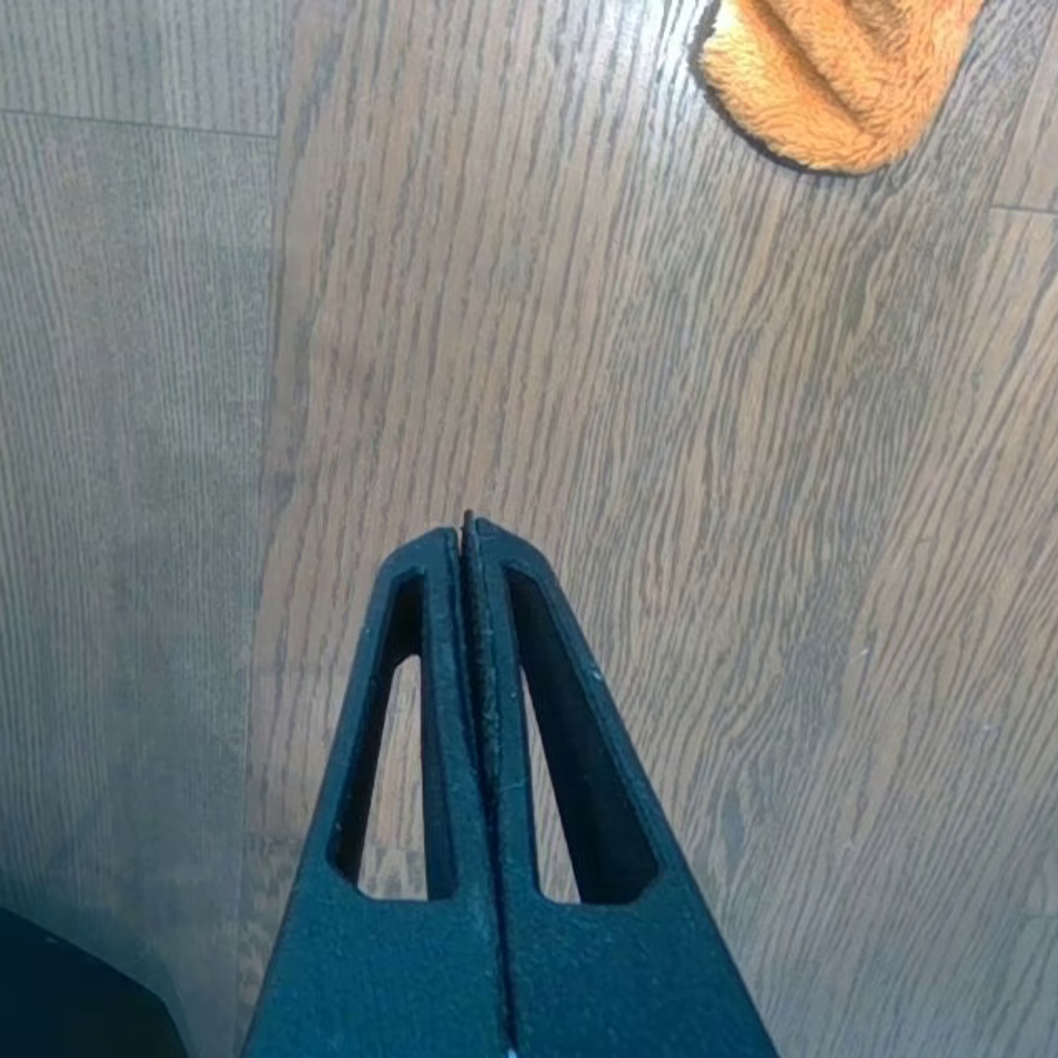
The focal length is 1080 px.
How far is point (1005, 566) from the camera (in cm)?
43.5
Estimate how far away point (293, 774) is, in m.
0.49
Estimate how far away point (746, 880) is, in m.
0.51
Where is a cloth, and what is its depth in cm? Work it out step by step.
Position in the image: (825, 69)
Edge pixels: (712, 86), (949, 86)
Size in pixels = 949 - 712 = 237 px
Actual size: about 7.0 cm
Distance from the camera = focal length * actual size / size in pixels = 1080 * 7.0 / 237 = 31.9 cm
